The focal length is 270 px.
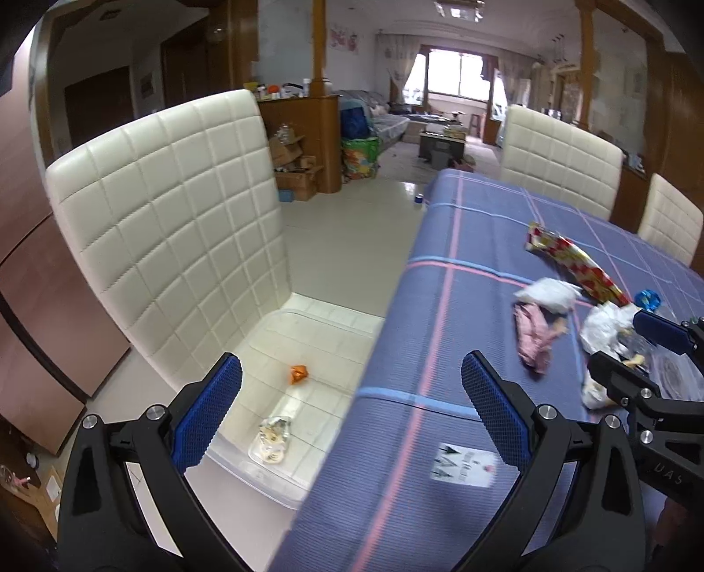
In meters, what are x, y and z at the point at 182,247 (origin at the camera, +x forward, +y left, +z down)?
(0.354, 0.257, -0.054)

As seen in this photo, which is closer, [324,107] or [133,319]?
[133,319]

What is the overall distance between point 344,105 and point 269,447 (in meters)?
2.775

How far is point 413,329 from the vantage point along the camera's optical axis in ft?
0.730

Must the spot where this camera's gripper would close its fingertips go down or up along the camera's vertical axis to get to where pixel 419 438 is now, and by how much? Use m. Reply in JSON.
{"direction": "down", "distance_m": 0.066}

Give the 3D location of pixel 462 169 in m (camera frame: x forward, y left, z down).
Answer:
(2.799, -1.302, -1.331)

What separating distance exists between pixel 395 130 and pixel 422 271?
13.039ft

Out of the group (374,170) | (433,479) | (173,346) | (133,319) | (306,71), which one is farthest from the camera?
(374,170)

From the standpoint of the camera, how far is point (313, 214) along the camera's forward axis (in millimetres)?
2004

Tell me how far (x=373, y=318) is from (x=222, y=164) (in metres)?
0.463

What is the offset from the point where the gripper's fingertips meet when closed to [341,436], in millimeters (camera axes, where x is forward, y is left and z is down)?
(36, 7, 71)

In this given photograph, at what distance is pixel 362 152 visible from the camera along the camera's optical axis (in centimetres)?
240.1

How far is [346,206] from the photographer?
6.951 feet

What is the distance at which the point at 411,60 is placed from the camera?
4122mm

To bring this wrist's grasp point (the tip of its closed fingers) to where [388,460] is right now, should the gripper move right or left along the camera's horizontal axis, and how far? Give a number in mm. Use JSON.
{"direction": "right", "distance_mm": 23}

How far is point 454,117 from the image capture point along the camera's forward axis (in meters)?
4.409

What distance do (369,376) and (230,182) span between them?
0.387m

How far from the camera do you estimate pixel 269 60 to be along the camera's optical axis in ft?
5.829

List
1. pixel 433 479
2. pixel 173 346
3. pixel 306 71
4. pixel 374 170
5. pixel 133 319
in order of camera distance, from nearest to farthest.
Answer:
1. pixel 433 479
2. pixel 133 319
3. pixel 173 346
4. pixel 306 71
5. pixel 374 170

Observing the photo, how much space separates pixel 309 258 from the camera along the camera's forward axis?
5.224ft

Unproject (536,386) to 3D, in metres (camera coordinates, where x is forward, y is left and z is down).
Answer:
(0.170, -0.149, 0.084)

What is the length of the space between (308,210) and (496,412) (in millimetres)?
2110

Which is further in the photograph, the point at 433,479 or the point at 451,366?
the point at 451,366

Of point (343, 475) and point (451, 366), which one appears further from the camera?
point (451, 366)

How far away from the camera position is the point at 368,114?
2472 mm

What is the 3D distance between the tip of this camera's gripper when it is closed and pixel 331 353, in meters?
0.445

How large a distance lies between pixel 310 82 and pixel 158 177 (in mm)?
2070
